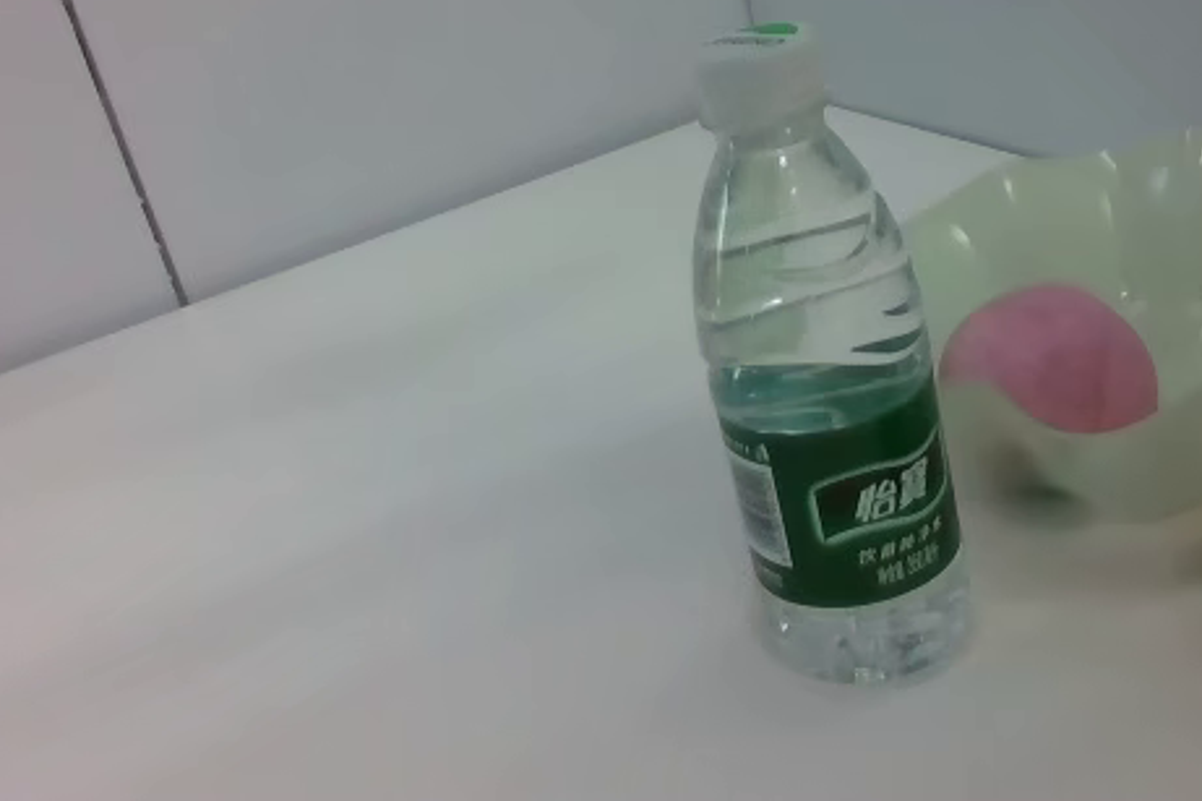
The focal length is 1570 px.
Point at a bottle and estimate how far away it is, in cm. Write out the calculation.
Position in the image: (806, 290)
Opposite edges: (751, 31), (881, 678)
Size in the image = √((881 - 751)² + (678 - 31)²) = 660 px
Physical size ≈ 17.6 cm
Depth = focal length · physical size / size in the image = 1570 · 17.6 / 660 = 41.9 cm
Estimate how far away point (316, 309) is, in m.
0.798
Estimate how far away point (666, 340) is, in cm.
67.4
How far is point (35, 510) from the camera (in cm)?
64.4
